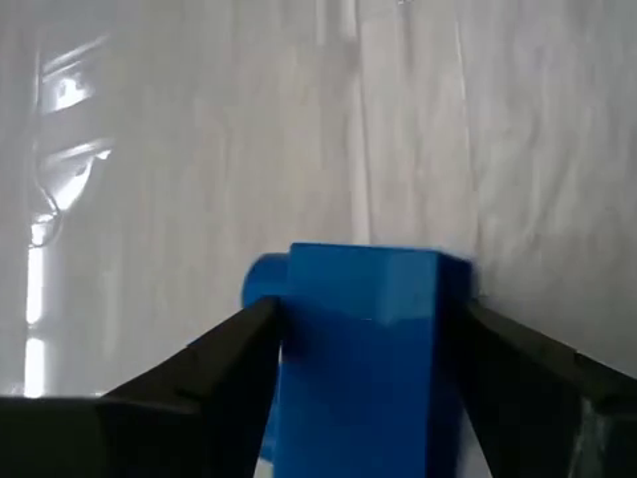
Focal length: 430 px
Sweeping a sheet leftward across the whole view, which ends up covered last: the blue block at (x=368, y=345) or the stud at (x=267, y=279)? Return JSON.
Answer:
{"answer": "the stud"}
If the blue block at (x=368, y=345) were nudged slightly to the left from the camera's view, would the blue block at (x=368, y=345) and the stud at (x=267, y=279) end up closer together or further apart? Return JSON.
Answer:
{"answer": "closer together"}
